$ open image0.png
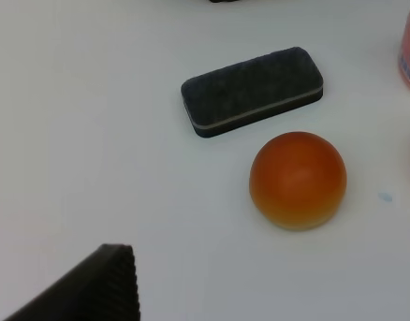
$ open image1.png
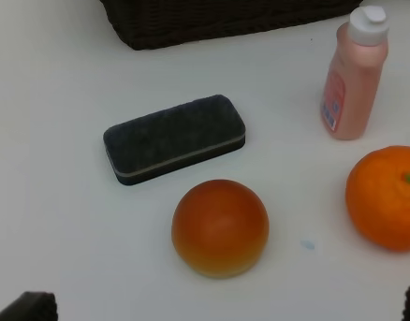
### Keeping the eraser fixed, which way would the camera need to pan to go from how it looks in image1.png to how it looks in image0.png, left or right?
left

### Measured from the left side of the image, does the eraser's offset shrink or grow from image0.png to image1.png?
shrink

